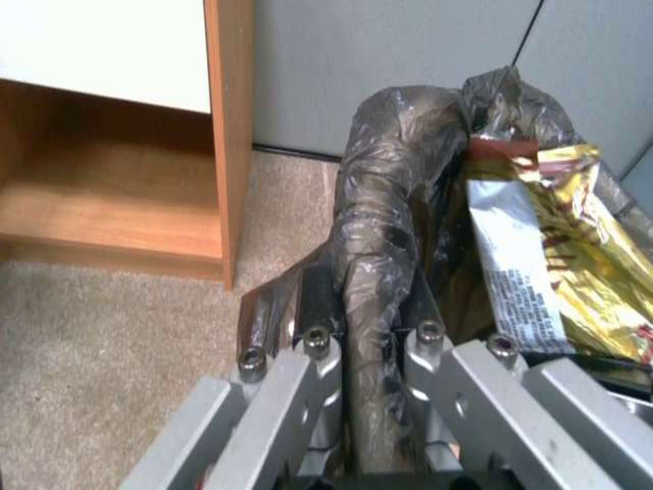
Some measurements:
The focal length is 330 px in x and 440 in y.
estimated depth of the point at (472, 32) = 66.6 centimeters
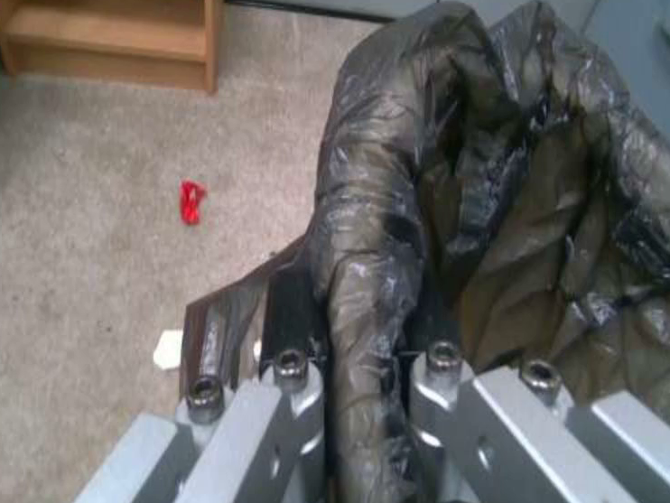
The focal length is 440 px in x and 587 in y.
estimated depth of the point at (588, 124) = 17.5 centimeters
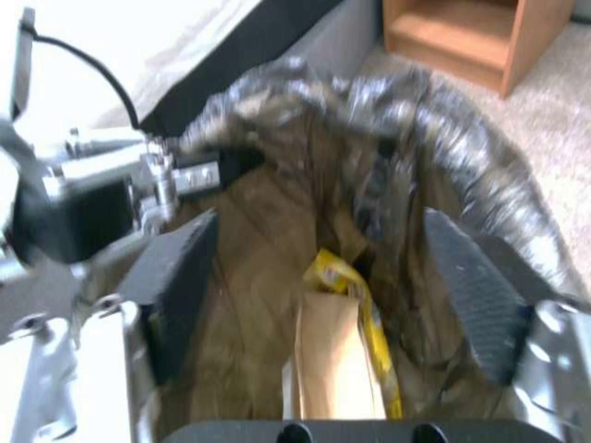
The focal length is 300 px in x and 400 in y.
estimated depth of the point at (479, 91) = 82.0 centimeters
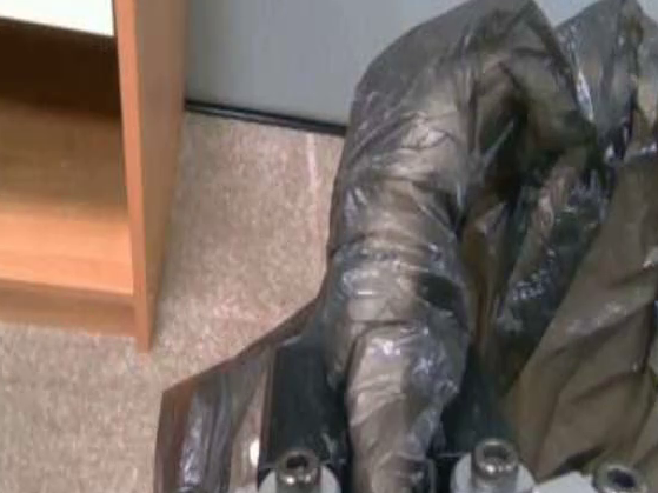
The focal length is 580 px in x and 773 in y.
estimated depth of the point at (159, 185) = 57.6 centimeters
